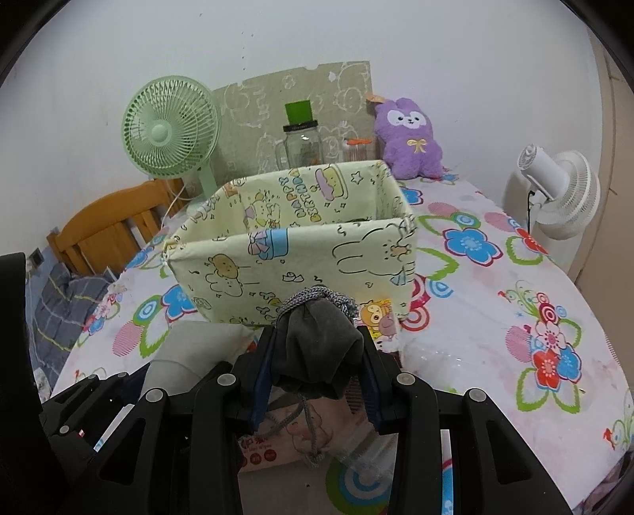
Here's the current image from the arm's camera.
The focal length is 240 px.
(1) Calculate the distance from the flowered bedsheet at (495, 309) to the dark grey cloth pouch at (321, 345). Measure in cm. Format: JSON
Solution: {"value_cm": 18.7}
(2) What's the distance from my viewpoint to the dark grey cloth pouch at (321, 345) (cm)? Format: JSON
Solution: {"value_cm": 9.6}
(3) Which is further into the scene, the purple plush bunny at (410, 139) or the pale yellow fabric bin at (293, 238)? Format: JSON
Solution: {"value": "purple plush bunny"}
(4) I want to know how far the spot at (415, 334) is from the wipes packet at (277, 444). Measure in cm. Format: JSON
Solution: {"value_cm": 13.4}
(5) nearer the camera? the green desk fan at (170, 127) or the flowered bedsheet at (495, 309)
Format: JSON
Solution: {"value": "flowered bedsheet"}
(6) Depth reading at the spot at (415, 334) (cm)? Format: JSON
Solution: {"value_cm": 18.4}
